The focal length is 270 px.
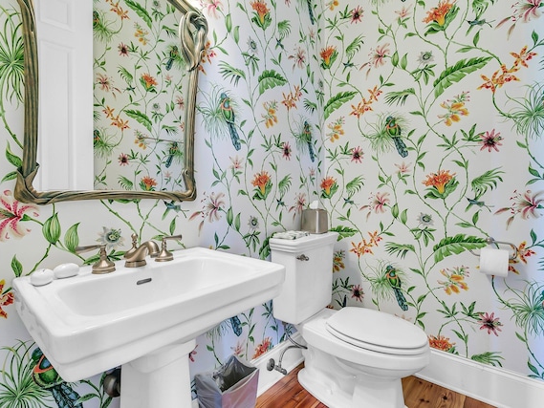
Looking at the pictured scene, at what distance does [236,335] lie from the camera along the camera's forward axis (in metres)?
1.36

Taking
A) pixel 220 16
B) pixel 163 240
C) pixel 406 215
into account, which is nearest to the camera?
pixel 163 240

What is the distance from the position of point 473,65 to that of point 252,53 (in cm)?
116

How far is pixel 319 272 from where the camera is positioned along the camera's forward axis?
1.60 m

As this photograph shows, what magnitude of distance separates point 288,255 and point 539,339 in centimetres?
123

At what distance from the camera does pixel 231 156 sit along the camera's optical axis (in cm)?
135

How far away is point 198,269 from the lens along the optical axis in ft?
3.34

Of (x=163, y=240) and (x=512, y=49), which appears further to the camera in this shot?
(x=512, y=49)

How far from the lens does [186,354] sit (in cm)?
81

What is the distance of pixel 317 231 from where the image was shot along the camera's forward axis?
1686 millimetres

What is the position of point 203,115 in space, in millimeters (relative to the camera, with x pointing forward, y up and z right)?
(1223, 400, -312)

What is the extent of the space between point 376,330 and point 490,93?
1317 millimetres

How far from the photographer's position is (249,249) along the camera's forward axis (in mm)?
1441

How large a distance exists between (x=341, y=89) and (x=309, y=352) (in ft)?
5.58

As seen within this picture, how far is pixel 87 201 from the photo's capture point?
34.4 inches

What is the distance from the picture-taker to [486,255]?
1.37 metres

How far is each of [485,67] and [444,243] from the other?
0.93 meters

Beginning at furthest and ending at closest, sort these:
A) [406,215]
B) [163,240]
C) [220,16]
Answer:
[406,215], [220,16], [163,240]

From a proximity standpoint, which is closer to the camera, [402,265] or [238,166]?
[238,166]

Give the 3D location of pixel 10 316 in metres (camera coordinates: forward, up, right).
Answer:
(0.73, -0.31, -0.72)

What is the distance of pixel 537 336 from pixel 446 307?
0.36 meters

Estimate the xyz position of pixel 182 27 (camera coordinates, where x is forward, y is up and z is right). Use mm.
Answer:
(1114, 727, -372)
